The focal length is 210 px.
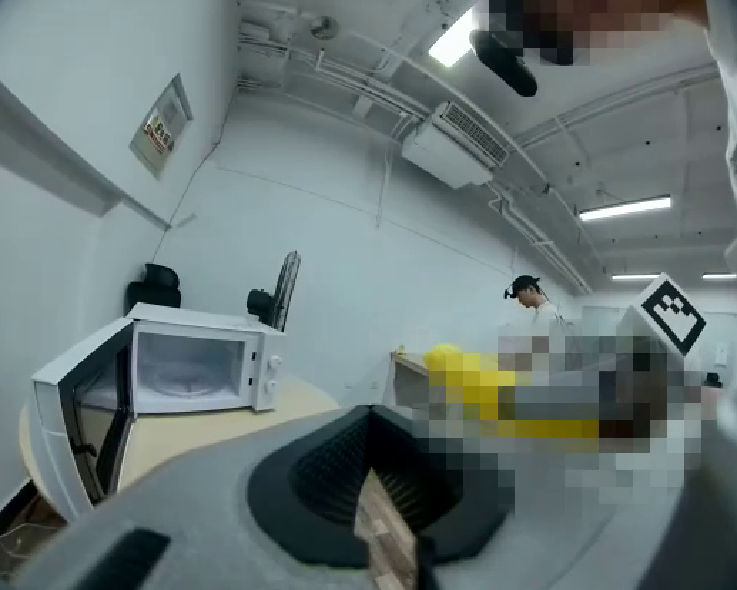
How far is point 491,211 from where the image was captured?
304.6cm

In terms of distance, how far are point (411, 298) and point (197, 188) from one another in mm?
2354

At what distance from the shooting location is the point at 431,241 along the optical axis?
2.508 metres

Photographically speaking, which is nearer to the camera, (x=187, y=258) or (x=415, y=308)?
(x=187, y=258)

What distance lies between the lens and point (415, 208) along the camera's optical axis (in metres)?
2.414

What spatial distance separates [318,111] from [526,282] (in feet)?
8.156

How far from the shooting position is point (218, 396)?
51.0 centimetres

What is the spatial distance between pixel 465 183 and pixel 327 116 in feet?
5.749

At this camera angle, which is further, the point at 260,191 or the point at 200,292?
the point at 260,191

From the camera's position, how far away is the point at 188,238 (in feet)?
4.777

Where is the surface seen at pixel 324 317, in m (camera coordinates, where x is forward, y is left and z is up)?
(1.967, 0.412, -0.205)

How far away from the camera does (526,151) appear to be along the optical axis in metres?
2.013

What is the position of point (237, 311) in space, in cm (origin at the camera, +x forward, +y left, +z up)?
(164.5, 110.8, -13.3)

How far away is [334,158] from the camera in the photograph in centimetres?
199.9

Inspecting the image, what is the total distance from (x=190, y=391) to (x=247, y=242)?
4.921ft

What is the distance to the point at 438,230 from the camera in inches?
100.71

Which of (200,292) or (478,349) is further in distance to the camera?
(478,349)
